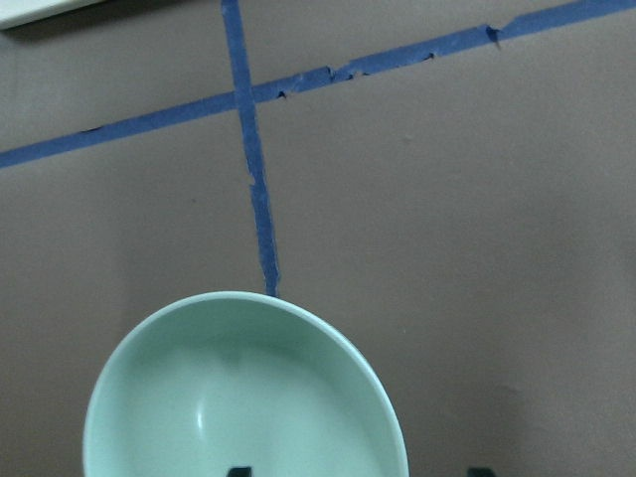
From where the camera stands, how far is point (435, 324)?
0.719 ft

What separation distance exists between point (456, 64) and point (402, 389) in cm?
15.9

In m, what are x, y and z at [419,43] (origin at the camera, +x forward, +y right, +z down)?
(0.227, 0.050, -0.096)

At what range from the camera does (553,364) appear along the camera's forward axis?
207 mm

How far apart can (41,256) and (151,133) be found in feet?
0.329

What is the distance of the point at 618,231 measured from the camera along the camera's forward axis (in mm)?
203

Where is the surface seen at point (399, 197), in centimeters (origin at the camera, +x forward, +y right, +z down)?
(22.6, 4.0, -2.0)

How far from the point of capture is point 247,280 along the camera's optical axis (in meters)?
0.242

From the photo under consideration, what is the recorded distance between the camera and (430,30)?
0.226m

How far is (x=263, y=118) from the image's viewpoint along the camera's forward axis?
0.244 metres

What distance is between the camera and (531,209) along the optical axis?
0.694ft

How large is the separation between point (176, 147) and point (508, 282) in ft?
0.610

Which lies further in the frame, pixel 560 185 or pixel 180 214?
pixel 180 214

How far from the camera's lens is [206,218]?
24.9 cm

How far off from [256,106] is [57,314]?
0.167 m

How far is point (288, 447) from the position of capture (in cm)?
22.2

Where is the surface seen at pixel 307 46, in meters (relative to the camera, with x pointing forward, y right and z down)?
(0.240, -0.006, -0.100)

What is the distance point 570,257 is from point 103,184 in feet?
0.812

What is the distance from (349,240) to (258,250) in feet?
0.158

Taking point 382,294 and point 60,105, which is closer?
point 382,294

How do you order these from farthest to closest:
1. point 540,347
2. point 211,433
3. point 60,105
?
point 60,105
point 211,433
point 540,347

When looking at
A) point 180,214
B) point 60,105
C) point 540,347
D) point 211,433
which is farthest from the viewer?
point 60,105

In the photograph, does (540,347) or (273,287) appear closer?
(540,347)
